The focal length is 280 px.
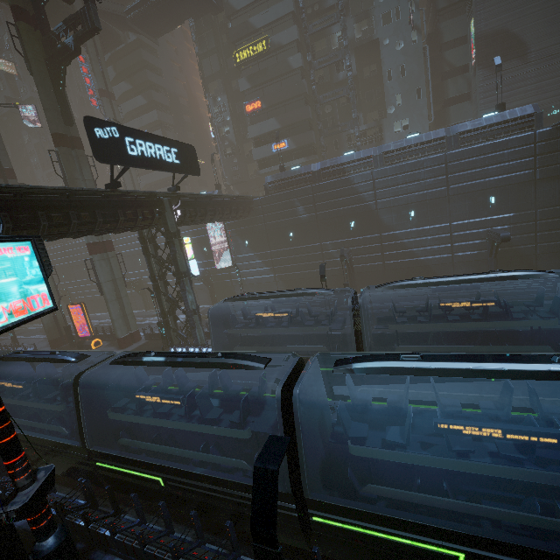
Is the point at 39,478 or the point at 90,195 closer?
the point at 39,478

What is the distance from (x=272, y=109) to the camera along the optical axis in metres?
37.7

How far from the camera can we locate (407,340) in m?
14.3

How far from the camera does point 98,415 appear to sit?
414 inches

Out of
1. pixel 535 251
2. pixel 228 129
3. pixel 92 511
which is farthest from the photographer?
pixel 228 129

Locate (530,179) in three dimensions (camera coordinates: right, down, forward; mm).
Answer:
(19963, -7978, 22297)

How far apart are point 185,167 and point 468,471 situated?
19495 millimetres

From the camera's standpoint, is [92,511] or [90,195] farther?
[90,195]

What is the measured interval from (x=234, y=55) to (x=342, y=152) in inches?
760

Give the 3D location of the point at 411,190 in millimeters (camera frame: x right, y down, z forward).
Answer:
(11986, -8163, 25484)

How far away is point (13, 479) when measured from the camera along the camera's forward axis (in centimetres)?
475

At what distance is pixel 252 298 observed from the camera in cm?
1523

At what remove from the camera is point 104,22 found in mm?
41094

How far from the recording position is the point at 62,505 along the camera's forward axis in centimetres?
912

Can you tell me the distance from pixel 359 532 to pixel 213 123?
47.4m

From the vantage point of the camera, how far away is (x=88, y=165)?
24.9 m

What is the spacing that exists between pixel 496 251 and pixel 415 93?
22853 millimetres

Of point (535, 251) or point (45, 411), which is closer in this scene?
point (45, 411)

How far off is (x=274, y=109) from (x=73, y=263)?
39.3 meters

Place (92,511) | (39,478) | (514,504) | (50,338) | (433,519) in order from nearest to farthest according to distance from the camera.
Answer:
(39,478), (433,519), (514,504), (92,511), (50,338)

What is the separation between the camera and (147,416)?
948 centimetres

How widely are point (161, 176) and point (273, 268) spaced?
30.7 meters

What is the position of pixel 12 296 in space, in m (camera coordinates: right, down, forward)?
(-4.50, 0.27, 4.72)
